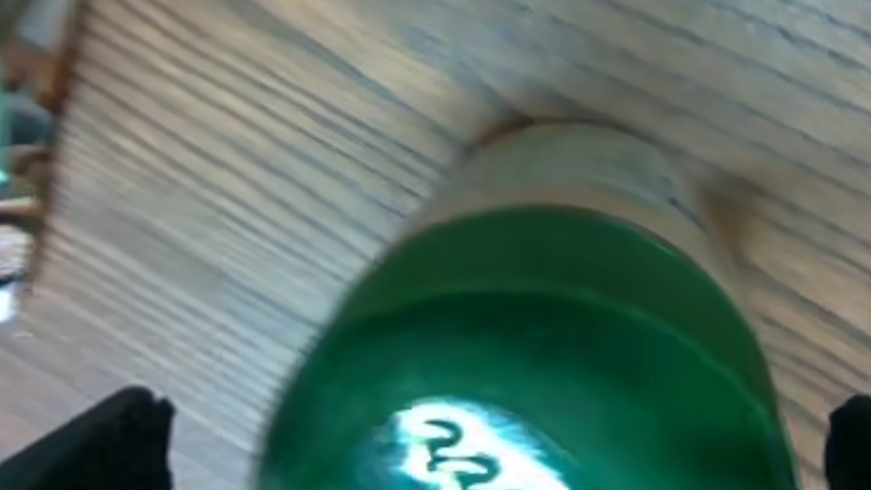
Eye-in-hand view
Pointing the TCP at the small jar located at 526,417 means moving it in the image up.
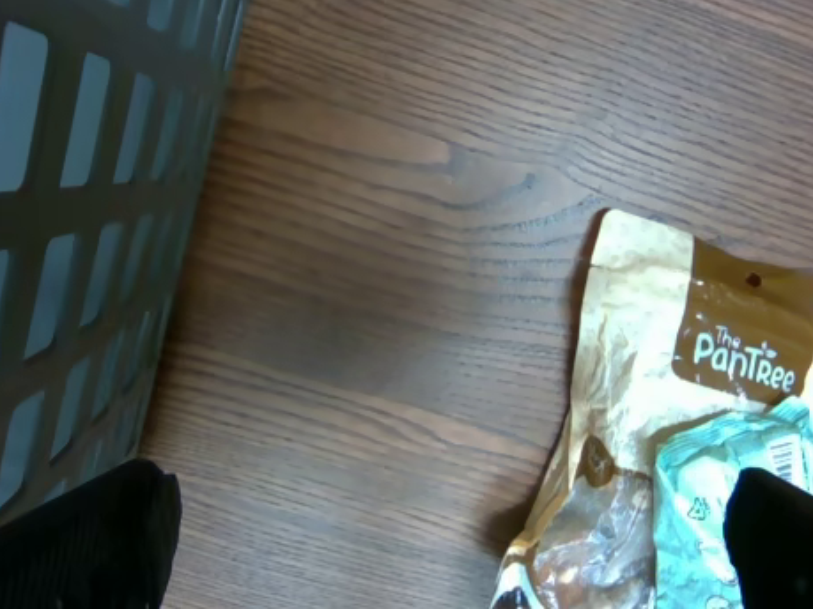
Pointing the TCP at the grey basket located at 18,202 means moving it in the image up.
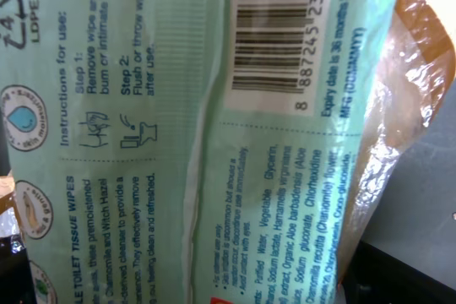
Pointing the TCP at the brown wrapper located at 431,77 means moving it in the image up.
